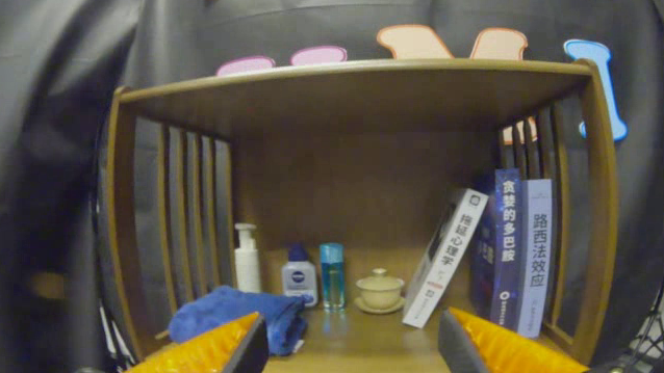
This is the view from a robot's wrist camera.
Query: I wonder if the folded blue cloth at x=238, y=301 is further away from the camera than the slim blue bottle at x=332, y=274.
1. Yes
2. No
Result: 2
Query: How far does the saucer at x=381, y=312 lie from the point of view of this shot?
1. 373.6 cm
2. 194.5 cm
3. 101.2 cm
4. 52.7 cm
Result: 4
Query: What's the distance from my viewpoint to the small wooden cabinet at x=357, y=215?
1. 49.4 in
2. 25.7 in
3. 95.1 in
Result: 2
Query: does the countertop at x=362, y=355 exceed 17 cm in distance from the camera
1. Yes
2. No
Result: 1
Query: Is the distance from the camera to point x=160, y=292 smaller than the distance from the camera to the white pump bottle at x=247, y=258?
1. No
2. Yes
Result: 1
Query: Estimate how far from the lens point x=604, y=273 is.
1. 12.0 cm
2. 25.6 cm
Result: 2
